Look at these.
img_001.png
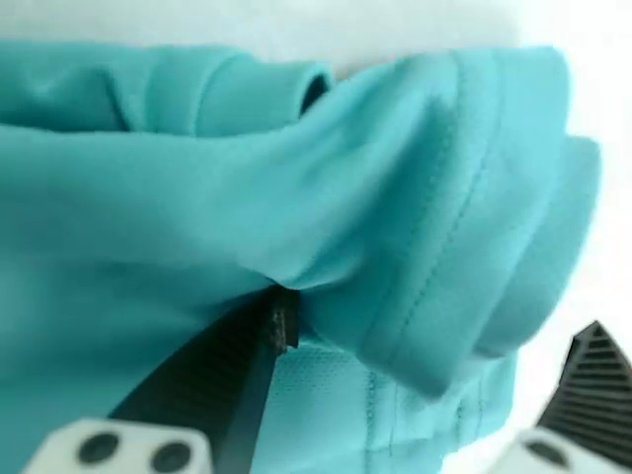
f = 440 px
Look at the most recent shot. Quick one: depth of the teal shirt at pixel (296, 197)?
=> Looks like 10.1 cm.
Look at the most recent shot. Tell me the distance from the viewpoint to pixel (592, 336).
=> It's about 10.5 cm away.
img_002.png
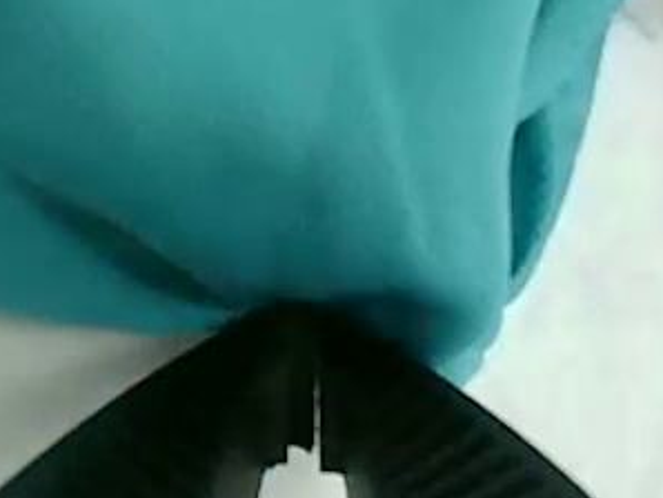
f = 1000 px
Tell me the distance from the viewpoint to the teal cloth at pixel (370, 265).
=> Somewhere near 11.1 cm.
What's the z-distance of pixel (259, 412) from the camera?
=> Close to 11.1 cm.
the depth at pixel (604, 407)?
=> I'd estimate 12.9 cm.
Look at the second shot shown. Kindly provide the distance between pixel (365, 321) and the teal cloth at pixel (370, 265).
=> Somewhere around 1.1 cm.
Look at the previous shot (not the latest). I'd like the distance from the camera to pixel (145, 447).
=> Pixel (145, 447) sits about 7.0 cm away.
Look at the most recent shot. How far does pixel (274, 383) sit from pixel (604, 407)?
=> Just about 4.4 cm.
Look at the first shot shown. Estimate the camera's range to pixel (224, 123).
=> The camera is 9.8 cm from pixel (224, 123).
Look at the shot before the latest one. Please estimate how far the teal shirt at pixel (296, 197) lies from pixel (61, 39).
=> ~6.1 cm
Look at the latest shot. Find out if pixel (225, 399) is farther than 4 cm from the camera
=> Yes.
